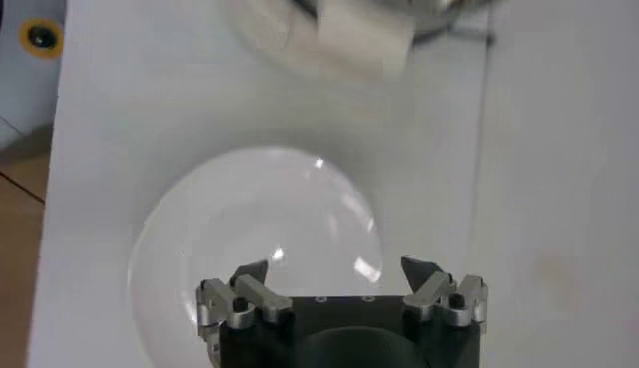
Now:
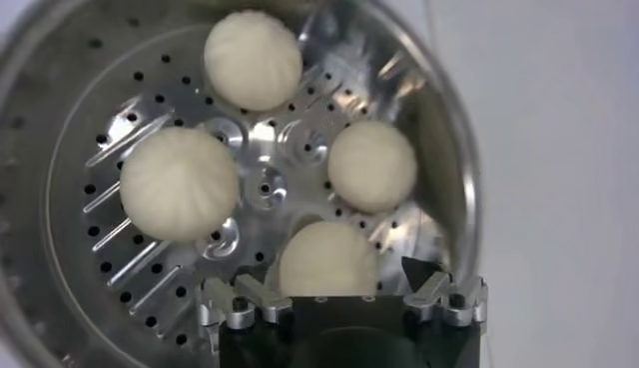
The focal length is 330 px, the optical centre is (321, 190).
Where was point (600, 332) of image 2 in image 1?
[577, 133]
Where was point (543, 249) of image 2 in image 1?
[551, 75]
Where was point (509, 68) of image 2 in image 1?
out of view
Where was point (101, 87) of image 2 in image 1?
out of view
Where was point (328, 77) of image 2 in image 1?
out of view
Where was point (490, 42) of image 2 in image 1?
out of view
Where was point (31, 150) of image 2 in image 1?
out of view
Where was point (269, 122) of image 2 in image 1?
out of view
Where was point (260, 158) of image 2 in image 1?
out of view
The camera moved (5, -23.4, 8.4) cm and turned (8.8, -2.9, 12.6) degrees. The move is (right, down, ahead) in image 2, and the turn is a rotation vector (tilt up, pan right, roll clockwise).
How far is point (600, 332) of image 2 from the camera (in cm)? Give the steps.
Match in image 1: (577, 133)
Lens distortion: small
Without the rotation = (577, 133) rotated by (-8.8, 2.9, -12.6) degrees = (583, 126)
Parallax in y = 126 - 332 = -206 px
Pixels from centre = 126 - 190 = -64 px
Depth = (focal length · move down - pixels from centre · move ahead) / parallax = (330 · (-23.4) - (-64) · 8.4) / (-206) = (-7722 - (-537.6)) / (-206) = -7184.4 / (-206) = 34.9 cm
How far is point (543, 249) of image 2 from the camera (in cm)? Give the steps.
Match in image 1: (551, 75)
Lens distortion: small
Without the rotation = (551, 75) rotated by (-8.8, 2.9, -12.6) degrees = (539, 79)
Parallax in y = 79 - 249 = -170 px
Pixels from centre = 79 - 190 = -111 px
Depth = (focal length · move down - pixels from centre · move ahead) / parallax = (330 · (-23.4) - (-111) · 8.4) / (-170) = (-7722 - (-932.4)) / (-170) = -6789.6 / (-170) = 39.9 cm
